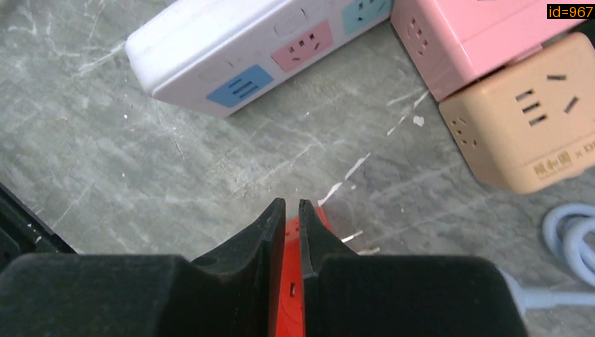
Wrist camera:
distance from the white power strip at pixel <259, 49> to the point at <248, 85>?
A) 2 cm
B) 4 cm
B
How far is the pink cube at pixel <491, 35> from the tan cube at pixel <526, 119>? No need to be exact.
4 cm
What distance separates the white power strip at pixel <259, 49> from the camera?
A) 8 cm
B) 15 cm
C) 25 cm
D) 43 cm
B
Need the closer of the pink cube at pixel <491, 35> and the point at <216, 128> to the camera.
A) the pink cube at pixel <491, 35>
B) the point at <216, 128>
A
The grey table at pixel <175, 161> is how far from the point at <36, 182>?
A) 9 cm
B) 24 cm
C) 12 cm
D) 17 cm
C
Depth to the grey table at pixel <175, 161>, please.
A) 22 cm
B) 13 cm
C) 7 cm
A
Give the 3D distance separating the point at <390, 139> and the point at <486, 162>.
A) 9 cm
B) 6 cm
B
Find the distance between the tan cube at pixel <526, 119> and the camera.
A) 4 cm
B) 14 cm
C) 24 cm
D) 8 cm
B
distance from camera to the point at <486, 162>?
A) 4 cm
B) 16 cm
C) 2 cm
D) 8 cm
B
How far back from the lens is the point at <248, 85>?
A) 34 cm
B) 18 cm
B
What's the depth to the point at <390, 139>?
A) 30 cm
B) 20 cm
B
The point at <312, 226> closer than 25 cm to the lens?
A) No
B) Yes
B
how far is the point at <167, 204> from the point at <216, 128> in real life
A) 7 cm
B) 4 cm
A
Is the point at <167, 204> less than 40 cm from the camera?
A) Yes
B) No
A
